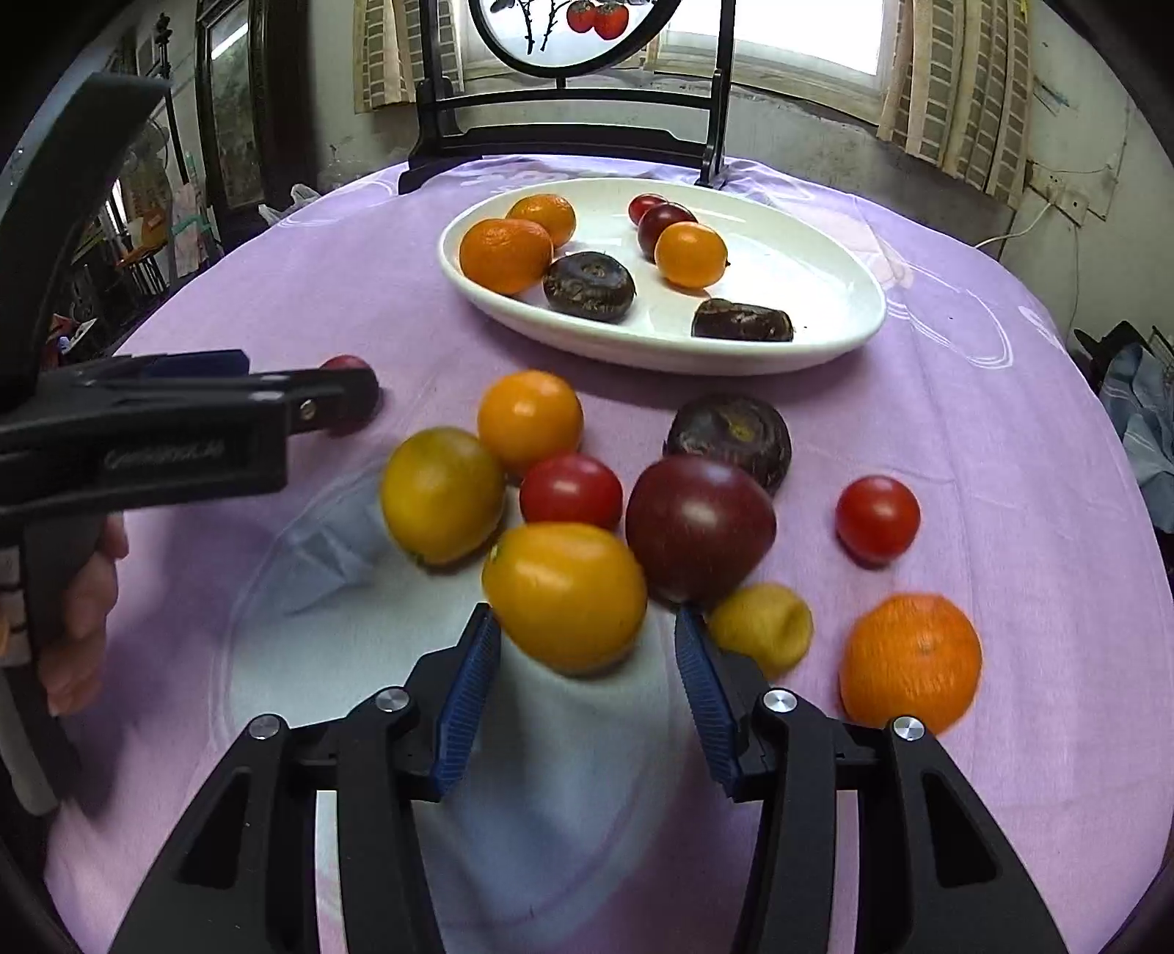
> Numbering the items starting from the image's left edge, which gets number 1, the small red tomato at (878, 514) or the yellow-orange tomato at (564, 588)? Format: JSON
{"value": "the yellow-orange tomato"}
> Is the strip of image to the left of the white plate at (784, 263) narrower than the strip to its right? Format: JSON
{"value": "no"}
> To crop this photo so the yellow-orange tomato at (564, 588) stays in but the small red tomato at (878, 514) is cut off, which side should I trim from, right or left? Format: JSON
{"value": "right"}
